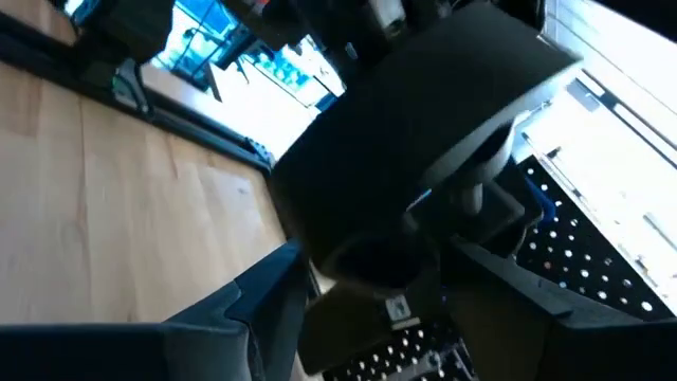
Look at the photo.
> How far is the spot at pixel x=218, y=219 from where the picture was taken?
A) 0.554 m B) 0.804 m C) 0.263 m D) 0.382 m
A) 0.554 m
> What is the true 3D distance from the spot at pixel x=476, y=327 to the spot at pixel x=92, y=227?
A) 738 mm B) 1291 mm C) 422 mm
C) 422 mm
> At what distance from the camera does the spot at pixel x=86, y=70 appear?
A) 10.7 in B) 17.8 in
B) 17.8 in
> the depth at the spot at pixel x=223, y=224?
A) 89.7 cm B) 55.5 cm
B) 55.5 cm
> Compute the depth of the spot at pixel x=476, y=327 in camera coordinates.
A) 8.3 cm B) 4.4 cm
A) 8.3 cm
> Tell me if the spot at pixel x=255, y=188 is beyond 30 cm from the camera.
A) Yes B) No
A) Yes
